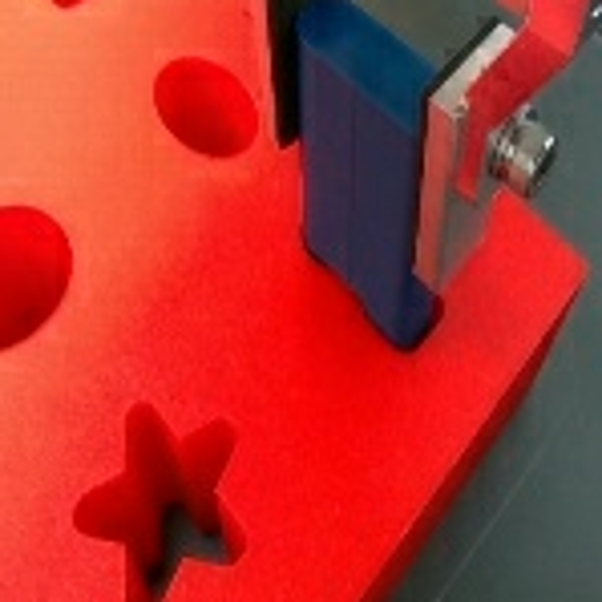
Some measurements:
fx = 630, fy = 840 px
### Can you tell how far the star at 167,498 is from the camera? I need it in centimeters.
I'd say 18.1 centimeters.

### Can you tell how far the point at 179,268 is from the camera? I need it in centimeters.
I'd say 16.7 centimeters.

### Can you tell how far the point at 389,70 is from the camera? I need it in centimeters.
I'd say 12.5 centimeters.

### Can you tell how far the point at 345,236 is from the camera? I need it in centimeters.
I'd say 15.0 centimeters.

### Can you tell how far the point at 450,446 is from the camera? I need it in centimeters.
I'd say 14.7 centimeters.

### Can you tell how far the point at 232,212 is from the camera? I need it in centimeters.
I'd say 17.5 centimeters.

